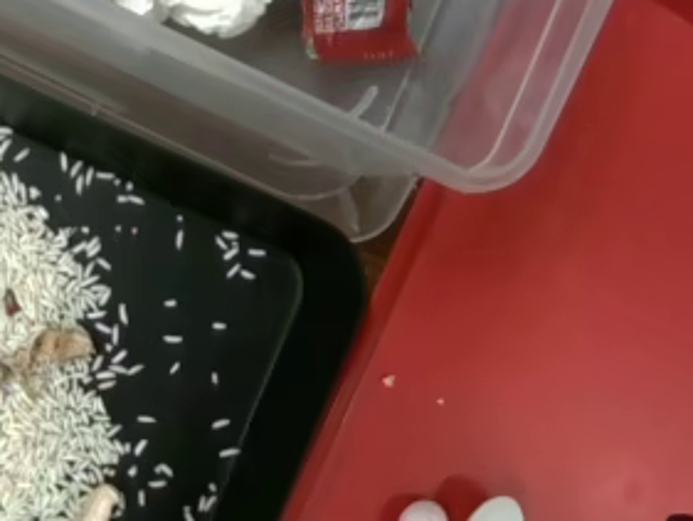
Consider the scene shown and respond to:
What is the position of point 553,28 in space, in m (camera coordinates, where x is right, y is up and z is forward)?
(0.057, 0.064, 0.230)

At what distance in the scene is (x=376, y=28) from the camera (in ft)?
0.955

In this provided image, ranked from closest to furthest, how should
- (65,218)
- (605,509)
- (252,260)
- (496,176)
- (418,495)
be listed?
(496,176) < (65,218) < (252,260) < (418,495) < (605,509)

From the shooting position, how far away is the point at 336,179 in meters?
0.306

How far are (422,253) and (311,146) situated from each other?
6.2 centimetres

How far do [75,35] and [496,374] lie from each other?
206mm

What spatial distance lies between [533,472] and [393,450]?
0.064m

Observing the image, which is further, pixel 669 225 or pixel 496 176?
pixel 669 225

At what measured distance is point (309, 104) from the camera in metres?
0.200

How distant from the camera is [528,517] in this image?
0.338 metres

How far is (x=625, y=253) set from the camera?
352 mm

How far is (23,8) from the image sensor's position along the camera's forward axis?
9.81 inches

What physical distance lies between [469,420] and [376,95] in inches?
5.30

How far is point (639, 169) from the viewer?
0.354 metres

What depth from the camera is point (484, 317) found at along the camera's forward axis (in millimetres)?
330

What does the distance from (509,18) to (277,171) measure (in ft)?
0.352

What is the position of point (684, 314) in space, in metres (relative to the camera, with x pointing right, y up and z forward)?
(0.146, -0.024, 0.363)

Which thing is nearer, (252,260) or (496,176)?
(496,176)

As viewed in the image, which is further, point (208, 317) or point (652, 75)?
point (652, 75)

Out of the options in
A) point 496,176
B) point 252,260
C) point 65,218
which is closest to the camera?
point 496,176

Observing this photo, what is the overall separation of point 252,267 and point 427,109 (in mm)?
91

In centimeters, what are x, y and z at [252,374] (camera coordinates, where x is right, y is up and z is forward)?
(-3.6, -4.3, 29.8)

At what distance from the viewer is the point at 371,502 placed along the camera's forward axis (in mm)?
314
